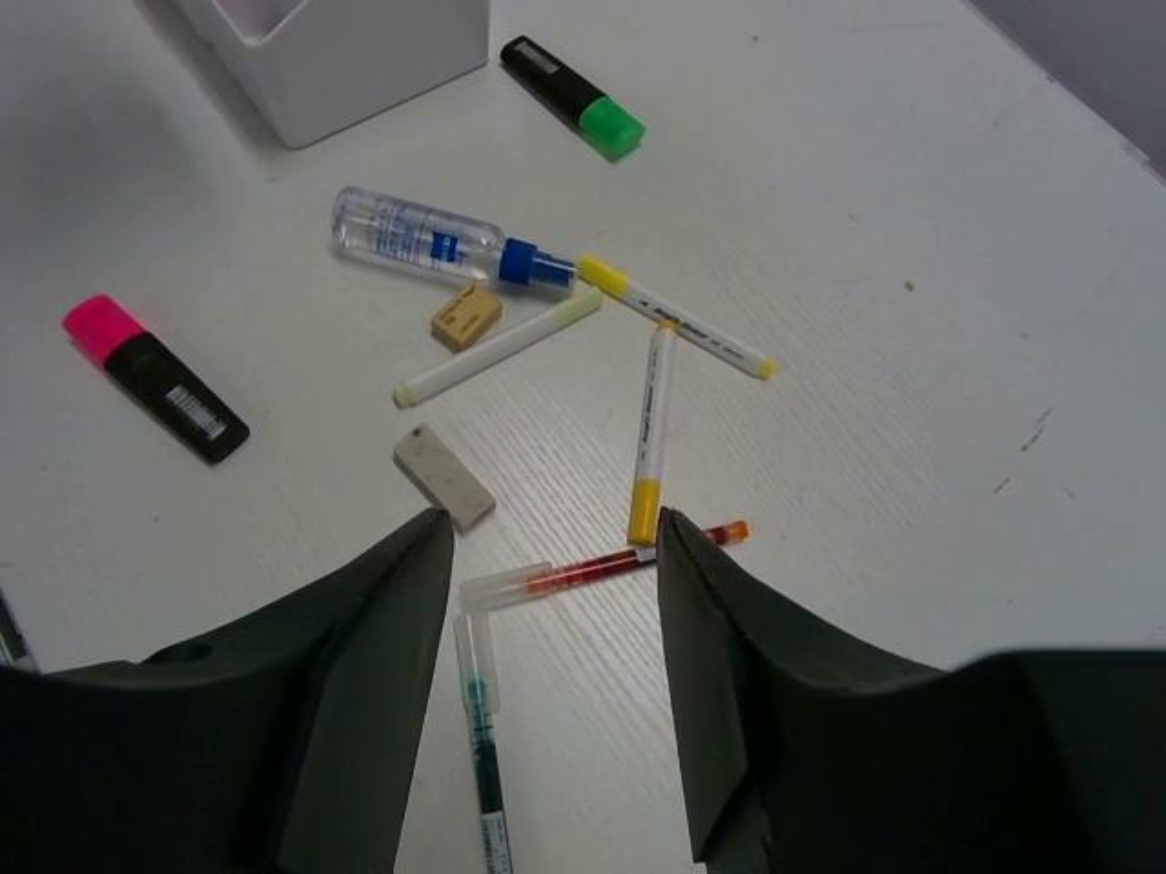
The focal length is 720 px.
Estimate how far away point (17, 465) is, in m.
0.331
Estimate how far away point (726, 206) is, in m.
0.430
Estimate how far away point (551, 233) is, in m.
0.409
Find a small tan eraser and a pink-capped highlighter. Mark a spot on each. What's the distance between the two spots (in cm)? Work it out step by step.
Small tan eraser: pixel (467, 317), depth ≈ 37.1 cm
Pink-capped highlighter: pixel (99, 326), depth ≈ 34.3 cm
Difference in the image plane ≈ 17.5 cm
Depth difference = 37.1 - 34.3 = 2.8 cm
Straight-line distance = √(difference in the image plane² + depth difference²) = √(17.5² + 2.8²) = 17.7 cm
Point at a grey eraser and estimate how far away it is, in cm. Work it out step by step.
Pixel: (423, 456)
Edge pixels: (406, 438), (479, 519)
Size in pixels = √((479 - 406)² + (519 - 438)²) = 109 px
True size ≈ 5.4 cm
Distance from the camera = focal length × true size / size in pixels = 720 × 5.4 / 109 = 35.7 cm
